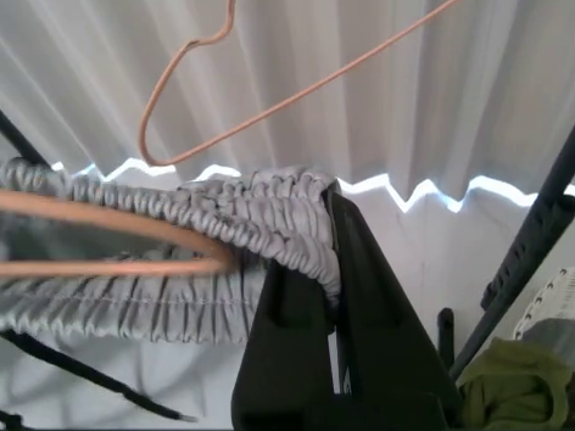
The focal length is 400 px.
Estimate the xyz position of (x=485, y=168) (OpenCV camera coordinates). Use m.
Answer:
(0.601, -0.143, 1.194)

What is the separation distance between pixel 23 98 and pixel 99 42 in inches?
17.83

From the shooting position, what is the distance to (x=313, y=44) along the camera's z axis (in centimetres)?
102.3

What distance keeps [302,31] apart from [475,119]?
1.657 ft

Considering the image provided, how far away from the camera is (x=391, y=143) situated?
119.8cm

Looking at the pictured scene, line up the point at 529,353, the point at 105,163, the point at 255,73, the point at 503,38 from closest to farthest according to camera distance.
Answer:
1. the point at 529,353
2. the point at 503,38
3. the point at 255,73
4. the point at 105,163

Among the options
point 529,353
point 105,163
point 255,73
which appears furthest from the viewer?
point 105,163

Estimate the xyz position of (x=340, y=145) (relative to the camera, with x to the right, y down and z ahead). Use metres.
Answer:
(0.168, -0.224, 1.265)

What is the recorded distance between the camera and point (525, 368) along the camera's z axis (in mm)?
504

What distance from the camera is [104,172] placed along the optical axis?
1.625 m

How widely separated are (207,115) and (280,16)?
0.445 meters

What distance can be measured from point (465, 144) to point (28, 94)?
1463 millimetres

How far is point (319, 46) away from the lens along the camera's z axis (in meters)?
1.022

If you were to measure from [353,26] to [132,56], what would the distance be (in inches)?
26.24

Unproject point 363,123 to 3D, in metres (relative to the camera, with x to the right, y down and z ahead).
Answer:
(0.226, -0.274, 1.175)

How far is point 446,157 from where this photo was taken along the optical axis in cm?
117.5

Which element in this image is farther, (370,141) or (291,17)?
(370,141)

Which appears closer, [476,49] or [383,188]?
[476,49]

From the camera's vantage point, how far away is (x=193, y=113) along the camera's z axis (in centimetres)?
133.8

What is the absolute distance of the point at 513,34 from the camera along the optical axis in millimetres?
848

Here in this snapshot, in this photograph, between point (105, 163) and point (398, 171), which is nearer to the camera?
point (398, 171)

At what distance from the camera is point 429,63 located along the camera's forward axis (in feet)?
3.162

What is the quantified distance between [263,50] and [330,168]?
0.456m
